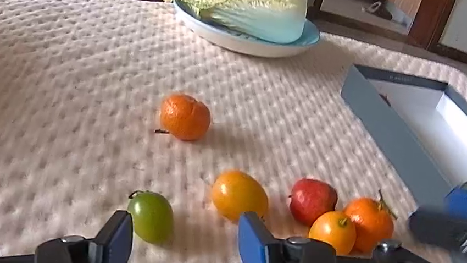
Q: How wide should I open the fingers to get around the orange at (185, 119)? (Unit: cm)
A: 4.2cm, roughly.
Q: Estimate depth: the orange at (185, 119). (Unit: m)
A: Close to 0.321m.
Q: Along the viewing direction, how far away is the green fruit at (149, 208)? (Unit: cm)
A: I'd say 23.7cm.
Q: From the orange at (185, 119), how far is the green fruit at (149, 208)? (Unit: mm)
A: My estimate is 102mm.
